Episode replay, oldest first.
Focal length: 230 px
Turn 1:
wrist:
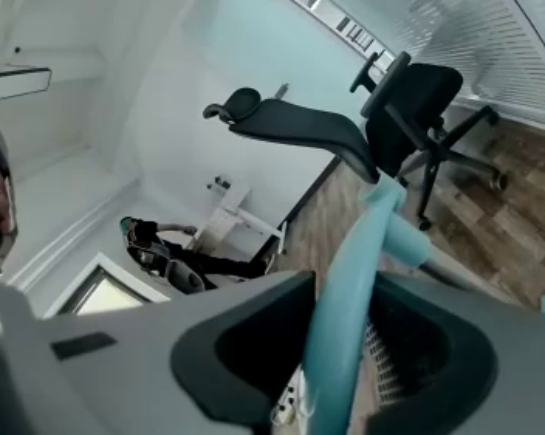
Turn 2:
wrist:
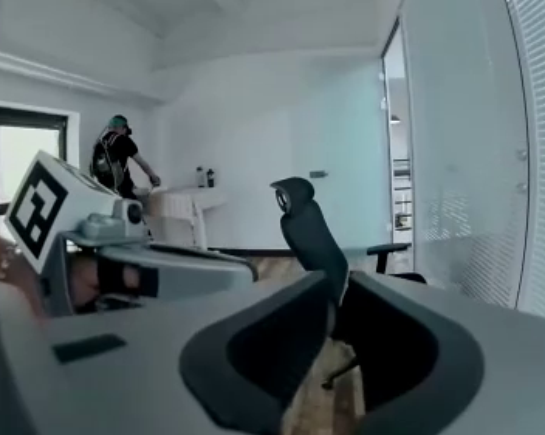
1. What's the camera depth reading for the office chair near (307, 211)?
1264 mm
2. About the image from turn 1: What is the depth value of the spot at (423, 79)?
670 mm
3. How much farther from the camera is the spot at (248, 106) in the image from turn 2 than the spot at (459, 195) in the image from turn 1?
1889 mm
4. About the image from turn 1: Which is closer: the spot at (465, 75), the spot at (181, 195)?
the spot at (465, 75)
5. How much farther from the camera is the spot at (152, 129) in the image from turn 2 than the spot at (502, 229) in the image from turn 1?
2578 mm
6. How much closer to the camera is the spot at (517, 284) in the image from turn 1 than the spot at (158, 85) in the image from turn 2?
2556 mm
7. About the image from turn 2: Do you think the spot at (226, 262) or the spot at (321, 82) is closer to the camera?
the spot at (226, 262)
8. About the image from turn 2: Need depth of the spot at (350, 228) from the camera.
2680 mm
